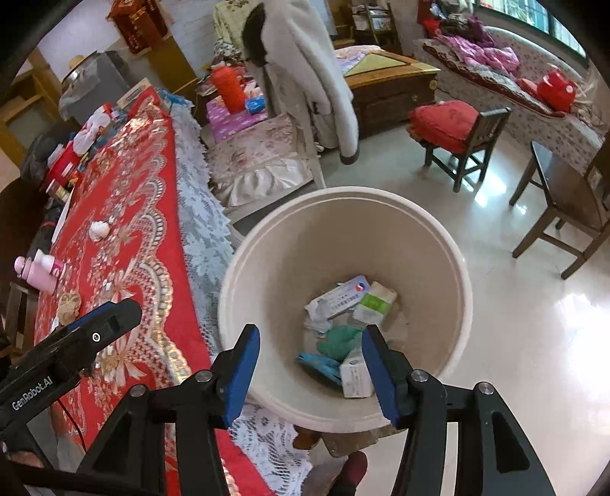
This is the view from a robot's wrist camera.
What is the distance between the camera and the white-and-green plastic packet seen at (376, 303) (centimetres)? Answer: It's roughly 39.9 centimetres from the lens.
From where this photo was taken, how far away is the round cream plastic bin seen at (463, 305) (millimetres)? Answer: That's 182 millimetres.
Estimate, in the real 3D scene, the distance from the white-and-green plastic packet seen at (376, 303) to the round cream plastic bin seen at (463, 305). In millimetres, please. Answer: About 220 millimetres apart.
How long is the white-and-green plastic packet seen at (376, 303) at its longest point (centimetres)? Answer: About 7.5 centimetres, I think.
